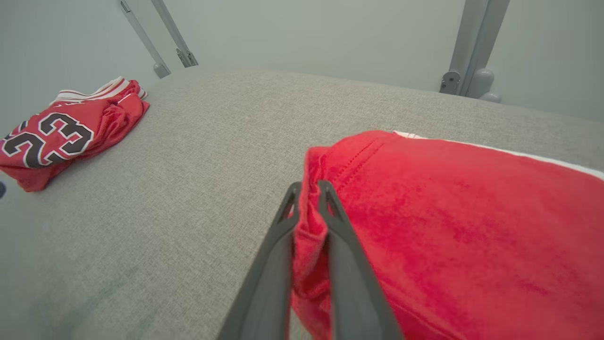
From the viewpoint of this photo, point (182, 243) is 19.7 centimetres away.
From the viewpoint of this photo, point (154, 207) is 23.2 centimetres away.
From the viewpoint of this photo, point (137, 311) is 17.1 centimetres away.
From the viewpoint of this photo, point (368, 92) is 30.0 centimetres away.
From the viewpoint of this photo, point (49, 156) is 28.7 centimetres away.
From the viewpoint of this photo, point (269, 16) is 65.0 centimetres away.
